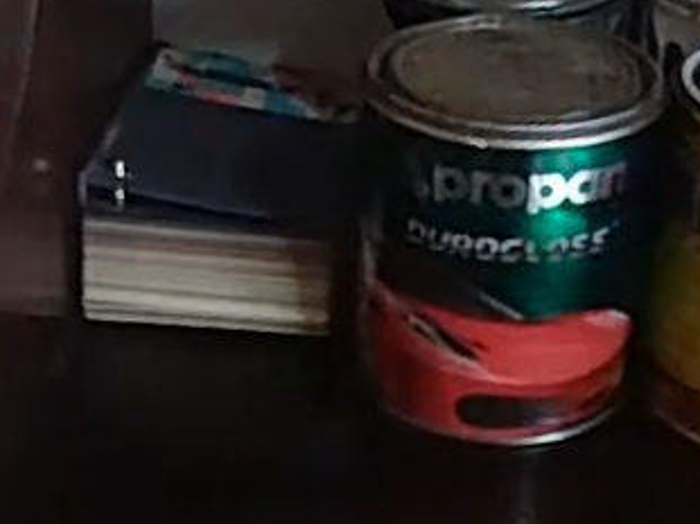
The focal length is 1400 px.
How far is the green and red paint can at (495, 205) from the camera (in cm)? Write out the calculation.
Endpoints: (512, 16), (512, 447)
True span ≈ 16.6 cm
Span in pixels = 447 - 16 = 431 px
Distance = focal length · true span / span in pixels = 1400 · 16.6 / 431 = 53.9 cm
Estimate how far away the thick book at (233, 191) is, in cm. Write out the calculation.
Endpoints: (217, 52), (217, 330)
True span ≈ 12.7 cm
Span in pixels = 330 - 52 = 278 px
Distance = focal length · true span / span in pixels = 1400 · 12.7 / 278 = 64.0 cm
